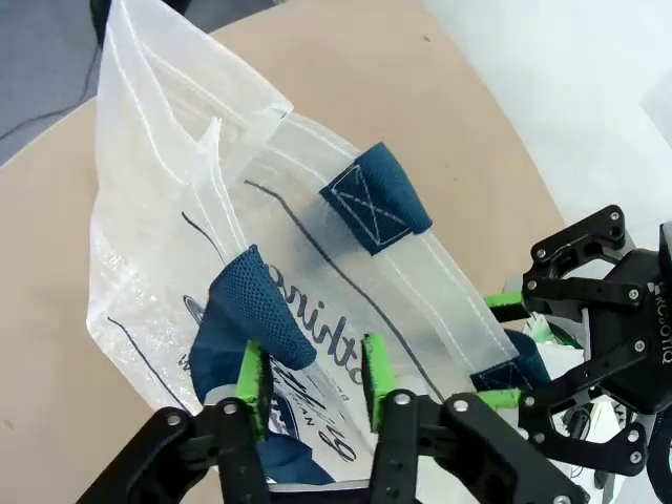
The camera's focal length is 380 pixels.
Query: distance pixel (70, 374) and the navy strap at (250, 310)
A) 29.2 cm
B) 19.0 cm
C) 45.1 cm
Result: A
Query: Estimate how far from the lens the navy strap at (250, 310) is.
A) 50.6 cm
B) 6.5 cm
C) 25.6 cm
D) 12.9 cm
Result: D
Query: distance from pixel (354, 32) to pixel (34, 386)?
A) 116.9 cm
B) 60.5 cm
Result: B
